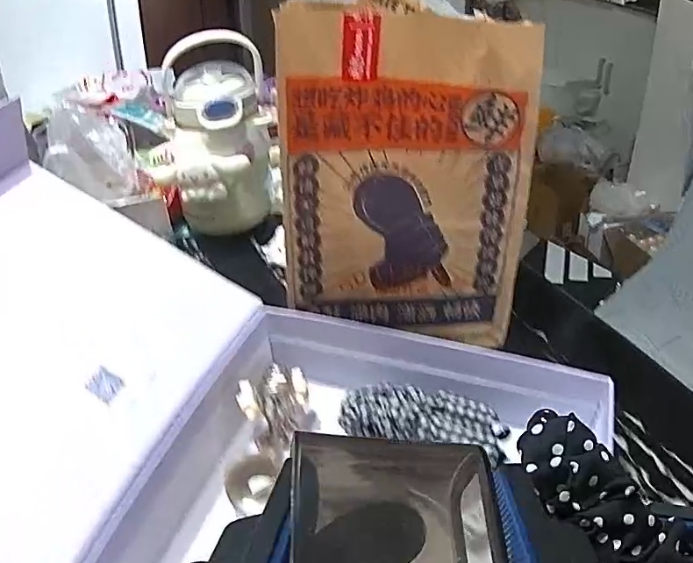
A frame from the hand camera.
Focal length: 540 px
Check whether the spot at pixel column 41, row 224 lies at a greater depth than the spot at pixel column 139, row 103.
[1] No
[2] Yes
1
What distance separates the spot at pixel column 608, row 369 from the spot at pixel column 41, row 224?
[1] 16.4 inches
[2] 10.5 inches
1
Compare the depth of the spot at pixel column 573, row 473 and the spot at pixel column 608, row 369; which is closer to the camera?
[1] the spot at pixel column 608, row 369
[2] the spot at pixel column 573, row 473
2
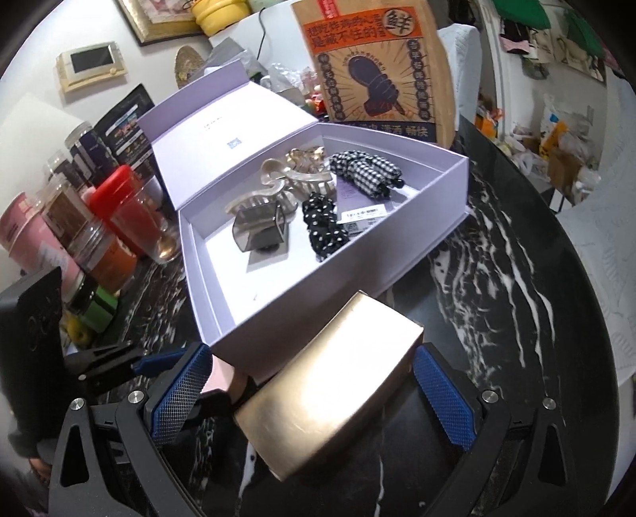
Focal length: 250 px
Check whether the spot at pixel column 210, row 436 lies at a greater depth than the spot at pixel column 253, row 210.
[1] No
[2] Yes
1
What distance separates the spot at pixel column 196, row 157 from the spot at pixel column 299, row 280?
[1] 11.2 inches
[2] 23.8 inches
1
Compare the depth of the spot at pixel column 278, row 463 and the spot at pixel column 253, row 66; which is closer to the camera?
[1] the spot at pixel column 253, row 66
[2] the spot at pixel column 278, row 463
2
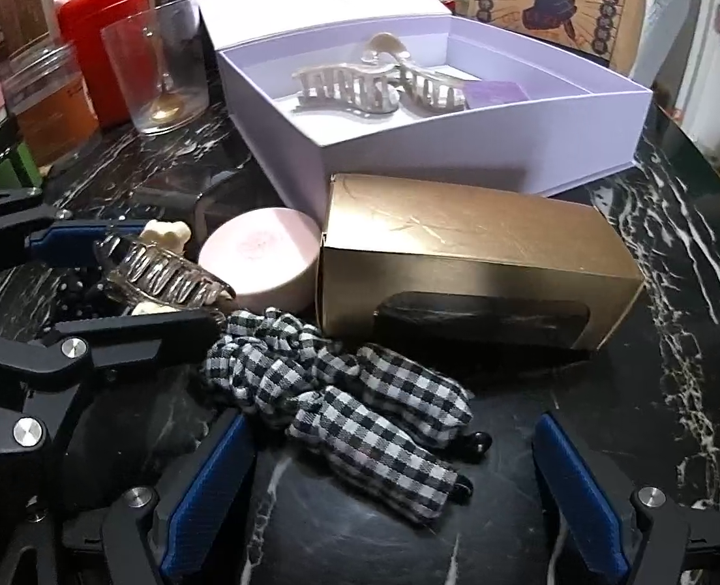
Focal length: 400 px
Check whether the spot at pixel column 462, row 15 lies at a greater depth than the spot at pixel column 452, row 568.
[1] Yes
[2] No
1
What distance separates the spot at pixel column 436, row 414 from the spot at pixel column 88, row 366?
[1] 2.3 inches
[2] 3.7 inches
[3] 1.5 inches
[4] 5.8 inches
2
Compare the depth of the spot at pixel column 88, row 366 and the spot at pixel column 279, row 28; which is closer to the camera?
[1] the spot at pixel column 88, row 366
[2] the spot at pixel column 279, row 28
1
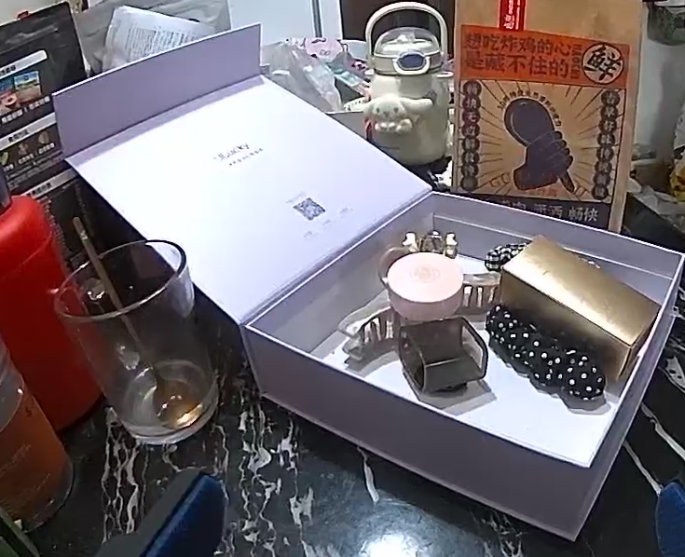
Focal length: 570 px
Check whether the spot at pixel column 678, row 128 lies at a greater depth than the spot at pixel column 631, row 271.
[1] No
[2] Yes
2
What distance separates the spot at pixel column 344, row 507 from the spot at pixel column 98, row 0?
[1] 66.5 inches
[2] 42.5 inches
2
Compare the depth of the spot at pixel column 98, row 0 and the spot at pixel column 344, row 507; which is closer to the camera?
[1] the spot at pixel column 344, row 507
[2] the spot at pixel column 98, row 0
1
